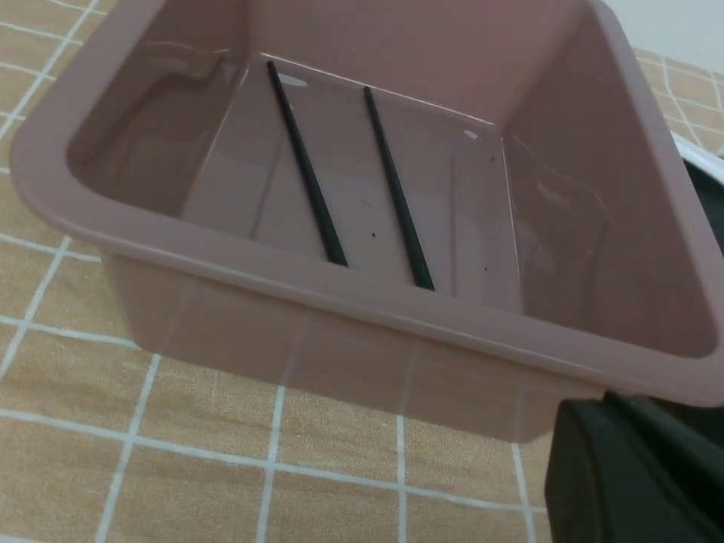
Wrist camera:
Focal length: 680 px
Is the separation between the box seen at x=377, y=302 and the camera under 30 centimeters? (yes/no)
yes

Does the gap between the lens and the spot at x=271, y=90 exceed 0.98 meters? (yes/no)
no

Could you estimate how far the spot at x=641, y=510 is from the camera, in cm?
Roughly 8.7 centimeters from the viewpoint.

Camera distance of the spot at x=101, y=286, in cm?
26.6 centimeters, roughly.

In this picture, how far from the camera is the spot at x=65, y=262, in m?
The camera is 0.269 meters from the spot at x=65, y=262.

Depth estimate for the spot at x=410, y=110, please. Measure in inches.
About 17.1 inches.

